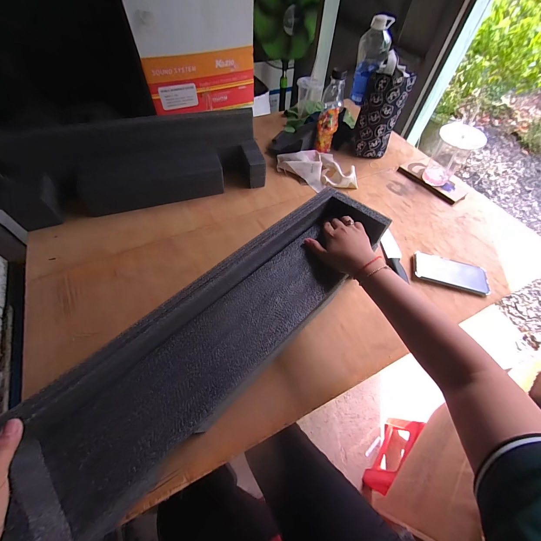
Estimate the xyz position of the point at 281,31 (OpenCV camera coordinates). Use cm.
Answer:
(5.5, -123.4, 128.2)

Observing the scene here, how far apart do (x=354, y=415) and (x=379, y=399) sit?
0.14 meters

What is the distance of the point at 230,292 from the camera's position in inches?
16.86

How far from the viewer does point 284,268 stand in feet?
1.51

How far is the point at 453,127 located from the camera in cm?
68.0

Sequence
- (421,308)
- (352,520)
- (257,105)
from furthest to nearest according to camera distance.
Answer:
(257,105)
(352,520)
(421,308)

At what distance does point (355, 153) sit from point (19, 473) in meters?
1.01

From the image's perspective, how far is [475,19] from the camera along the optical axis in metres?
0.93

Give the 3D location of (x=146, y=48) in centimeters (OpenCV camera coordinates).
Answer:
(-46.8, -83.8, 93.4)

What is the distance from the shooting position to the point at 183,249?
0.61 m

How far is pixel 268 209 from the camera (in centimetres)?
69.2

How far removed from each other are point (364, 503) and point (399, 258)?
502 millimetres

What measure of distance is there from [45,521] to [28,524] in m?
0.02

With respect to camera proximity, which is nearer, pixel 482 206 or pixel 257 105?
pixel 482 206

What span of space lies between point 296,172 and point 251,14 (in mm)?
739

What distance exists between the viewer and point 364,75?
75.5 centimetres

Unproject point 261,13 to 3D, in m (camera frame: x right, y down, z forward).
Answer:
(-0.045, -1.241, 1.197)

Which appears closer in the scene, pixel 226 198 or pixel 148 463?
pixel 148 463

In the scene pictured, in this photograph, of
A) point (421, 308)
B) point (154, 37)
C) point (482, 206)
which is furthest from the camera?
point (154, 37)

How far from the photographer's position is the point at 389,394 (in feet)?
3.65

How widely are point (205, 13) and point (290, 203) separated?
85.4 cm

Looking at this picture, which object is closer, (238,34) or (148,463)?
(148,463)

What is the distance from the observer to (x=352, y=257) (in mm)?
414
